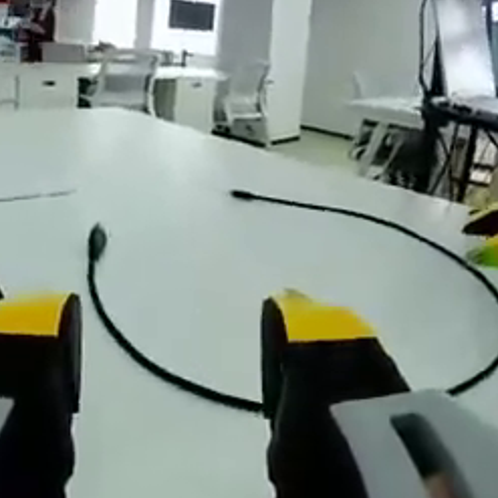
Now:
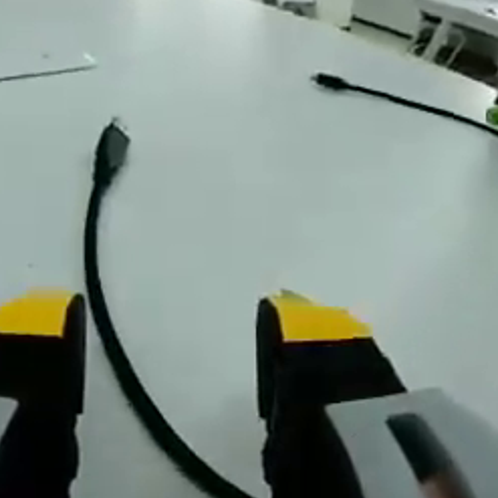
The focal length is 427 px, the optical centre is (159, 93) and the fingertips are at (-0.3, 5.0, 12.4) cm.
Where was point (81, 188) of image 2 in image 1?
[79, 267]
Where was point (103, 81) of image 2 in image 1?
[82, 203]
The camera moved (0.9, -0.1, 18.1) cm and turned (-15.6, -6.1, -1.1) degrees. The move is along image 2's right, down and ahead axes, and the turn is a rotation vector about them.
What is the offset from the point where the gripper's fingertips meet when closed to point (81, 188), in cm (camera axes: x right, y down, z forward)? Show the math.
Match in image 1: (79, 267)
Lens distortion: too large to triangulate
Depth by eye ~ 21.9 cm
Right of the camera ~ -4.1 cm
Down from the camera ~ 5.0 cm
Offset = (right, down, depth) - fingertips = (-4.1, 5.0, 21.9) - (-0.3, 5.0, 12.4) = (-3.8, 0.0, 9.5) cm
Would closing now pinch that exact spot? no
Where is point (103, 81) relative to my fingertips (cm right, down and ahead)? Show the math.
Match in image 1: (82, 203)
Lens distortion: too large to triangulate
Depth by eye ~ 36.3 cm
Right of the camera = (x - centre x) * depth / focal length = (103 - 159) * 36.3 / 427 = -4.8 cm
Down from the camera = (y - centre y) * depth / focal length = (81 - 93) * 36.3 / 427 = -1.0 cm
Offset = (right, down, depth) - fingertips = (-4.8, -1.0, 36.3) - (-0.3, 5.0, 12.4) = (-4.5, -6.0, 23.9) cm
Would closing now pinch that exact spot? no
